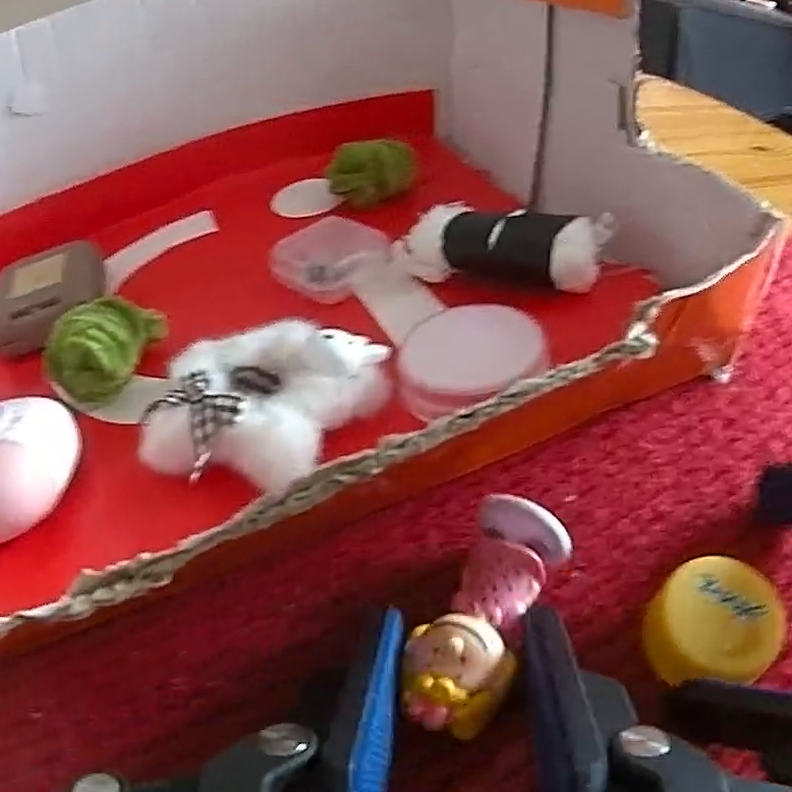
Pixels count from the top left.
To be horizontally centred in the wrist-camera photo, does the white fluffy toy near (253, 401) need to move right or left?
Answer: Right
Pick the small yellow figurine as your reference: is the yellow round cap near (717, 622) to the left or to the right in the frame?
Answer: Right
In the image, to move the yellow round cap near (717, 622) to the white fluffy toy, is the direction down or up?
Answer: Up
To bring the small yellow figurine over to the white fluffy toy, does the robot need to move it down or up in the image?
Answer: Up
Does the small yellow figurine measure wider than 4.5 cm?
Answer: No
